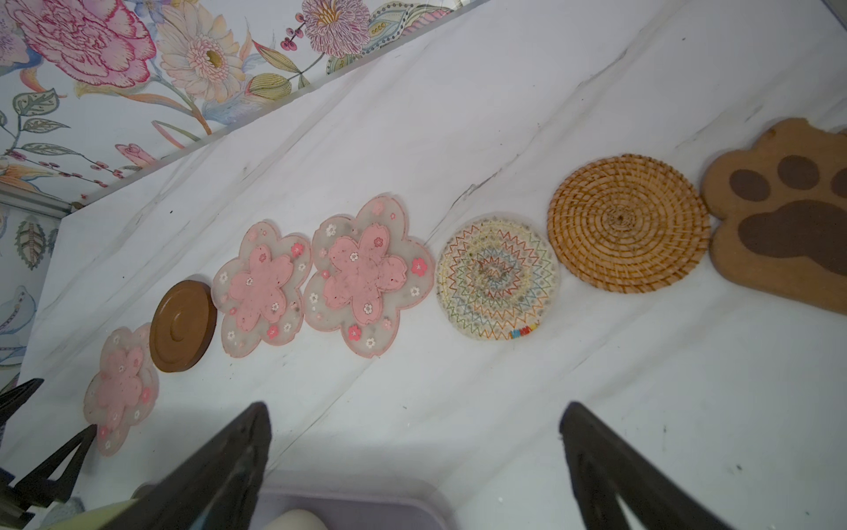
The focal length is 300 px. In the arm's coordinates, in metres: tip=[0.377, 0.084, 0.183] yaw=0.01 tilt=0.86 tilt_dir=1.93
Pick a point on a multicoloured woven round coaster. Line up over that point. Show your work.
Multicoloured woven round coaster: pixel (497, 279)
Going straight down, the gripper lands at: (484, 380)
Gap right in the image: about 0.019 m
Gap up in the image: about 0.077 m
Image right, in the arm's axes = (cos(yaw), sin(yaw)) = (cos(0.01), sin(0.01)) = (1.000, 0.010)
Image up, in the arm's axes = (-sin(yaw), cos(yaw)) = (-0.010, 1.000)
Move = gap right * image right + gap up * image up = 0.019 * (1.000, 0.010) + 0.077 * (-0.010, 1.000) = (0.018, 0.077) m
Goal = tip + move = (0.377, 0.084) + (0.018, 0.077) = (0.395, 0.161) m
Length of the move = sqrt(0.018^2 + 0.077^2) = 0.079 m
Lined up before moving (within 0.02 m)? 0.079 >= 0.02, so no
